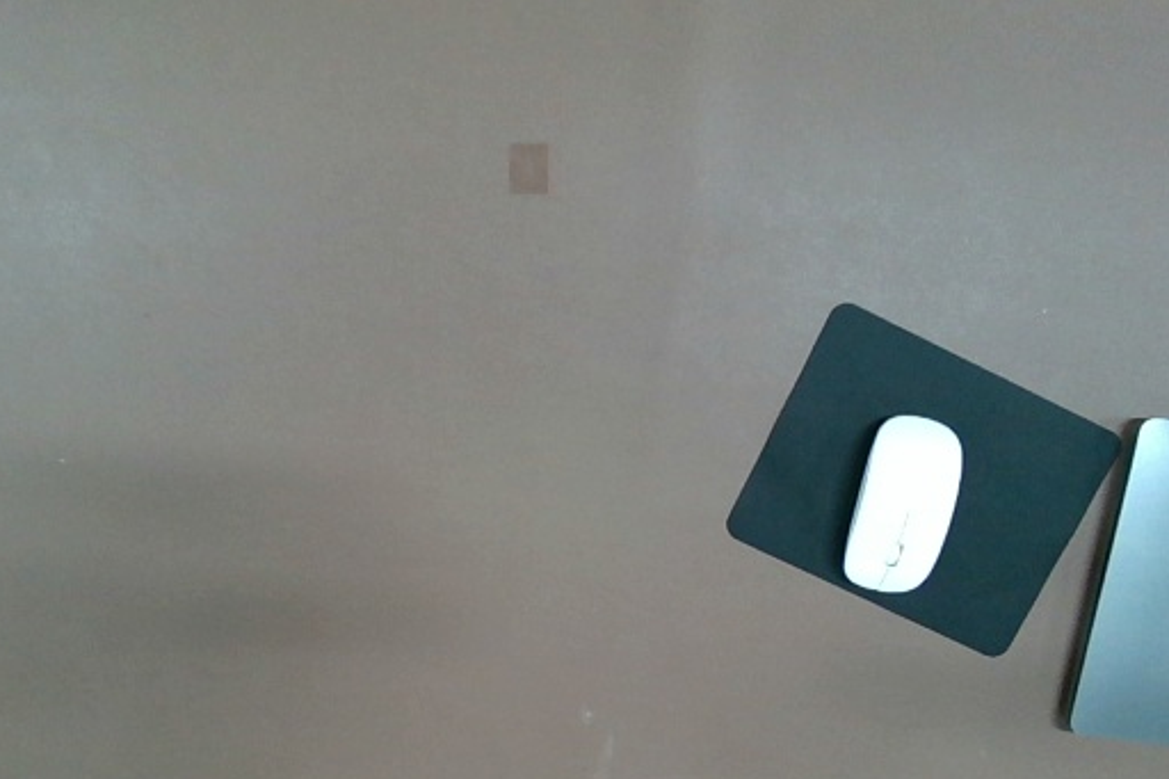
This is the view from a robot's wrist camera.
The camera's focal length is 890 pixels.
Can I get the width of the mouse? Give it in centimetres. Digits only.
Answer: 5.8
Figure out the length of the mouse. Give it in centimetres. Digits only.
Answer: 11.2
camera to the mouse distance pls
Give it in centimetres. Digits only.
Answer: 53.4
